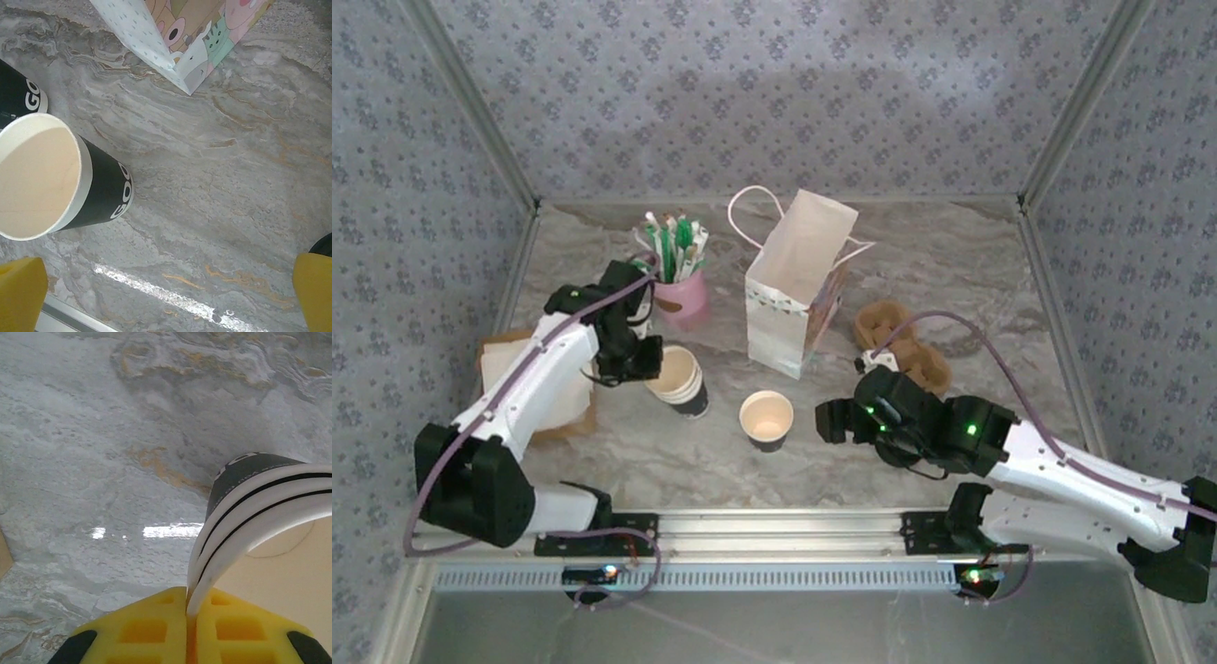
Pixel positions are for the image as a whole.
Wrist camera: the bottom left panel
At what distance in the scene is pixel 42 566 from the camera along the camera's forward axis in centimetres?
22.3

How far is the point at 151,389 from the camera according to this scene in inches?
7.19

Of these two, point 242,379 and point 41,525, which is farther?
point 41,525

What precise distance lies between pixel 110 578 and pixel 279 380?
192mm

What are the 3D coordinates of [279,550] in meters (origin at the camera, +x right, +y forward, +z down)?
(0.058, 0.141, 0.027)

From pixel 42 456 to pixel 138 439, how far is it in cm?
6.5

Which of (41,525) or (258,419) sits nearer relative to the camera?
(258,419)

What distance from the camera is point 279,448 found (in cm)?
19.8

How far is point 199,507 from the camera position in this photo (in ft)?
0.692

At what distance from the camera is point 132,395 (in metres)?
0.184

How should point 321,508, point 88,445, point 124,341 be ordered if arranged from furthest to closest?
point 88,445 → point 124,341 → point 321,508

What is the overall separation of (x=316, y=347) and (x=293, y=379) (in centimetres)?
2.4

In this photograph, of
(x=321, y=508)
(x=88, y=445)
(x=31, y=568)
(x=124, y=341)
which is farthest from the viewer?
(x=31, y=568)

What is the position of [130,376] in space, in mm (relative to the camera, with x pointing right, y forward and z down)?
(-22, 180, -77)

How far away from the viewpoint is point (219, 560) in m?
0.074

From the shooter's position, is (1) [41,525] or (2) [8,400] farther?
(1) [41,525]

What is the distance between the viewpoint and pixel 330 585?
12.1 cm

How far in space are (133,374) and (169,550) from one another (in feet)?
0.423

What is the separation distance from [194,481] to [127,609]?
140 millimetres

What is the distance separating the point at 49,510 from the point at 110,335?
124 millimetres

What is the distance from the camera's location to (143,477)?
202 mm

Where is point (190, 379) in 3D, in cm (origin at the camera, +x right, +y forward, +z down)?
(1.6, 18.1, -7.7)

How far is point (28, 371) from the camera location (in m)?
0.177
